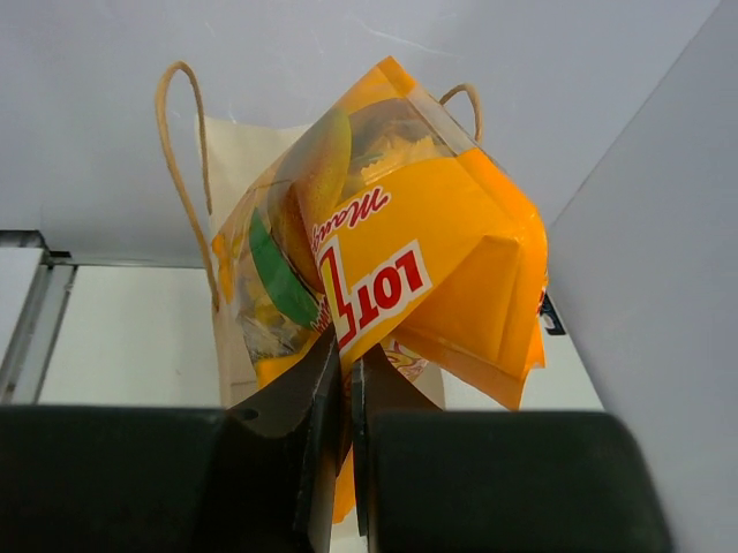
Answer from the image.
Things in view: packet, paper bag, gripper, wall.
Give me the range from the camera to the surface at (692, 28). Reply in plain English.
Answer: Roughly 49.7 cm.
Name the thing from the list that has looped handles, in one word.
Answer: Bag
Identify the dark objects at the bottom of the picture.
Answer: They are the black fingers of the gripper.
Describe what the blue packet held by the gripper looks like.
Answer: The packet held by the gripper is orange and yellow rather than blue, with a partly clear front.
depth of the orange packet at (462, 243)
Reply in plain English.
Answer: 9.8 cm.
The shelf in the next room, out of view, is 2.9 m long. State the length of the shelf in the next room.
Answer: The shelf in the next room is 2.9 m long.
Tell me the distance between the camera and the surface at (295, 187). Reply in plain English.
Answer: Approximately 15.3 cm.
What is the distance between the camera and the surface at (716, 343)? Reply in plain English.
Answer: 49.0 cm.
